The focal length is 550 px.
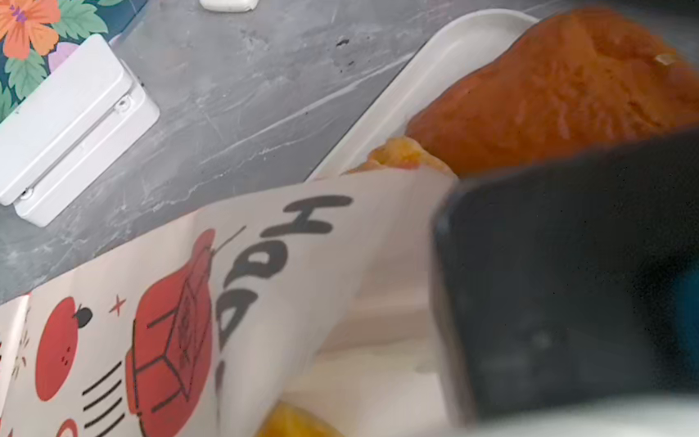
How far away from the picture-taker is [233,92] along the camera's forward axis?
0.413 m

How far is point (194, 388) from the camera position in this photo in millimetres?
160

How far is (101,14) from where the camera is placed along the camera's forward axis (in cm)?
49.2

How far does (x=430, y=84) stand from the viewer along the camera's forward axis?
1.184ft

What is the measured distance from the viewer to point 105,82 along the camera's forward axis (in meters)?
0.383

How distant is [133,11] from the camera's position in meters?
0.516

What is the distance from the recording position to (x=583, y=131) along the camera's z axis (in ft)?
0.896

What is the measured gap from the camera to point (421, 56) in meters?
0.360

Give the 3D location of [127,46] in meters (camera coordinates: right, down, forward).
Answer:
(-0.208, -0.150, 0.478)

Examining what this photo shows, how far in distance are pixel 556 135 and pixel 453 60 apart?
0.351ft

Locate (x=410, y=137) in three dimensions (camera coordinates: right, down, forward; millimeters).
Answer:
(30, -42, 323)

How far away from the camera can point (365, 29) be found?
0.401 meters

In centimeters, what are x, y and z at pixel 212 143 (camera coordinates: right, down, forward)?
(-10.5, -5.2, 39.9)
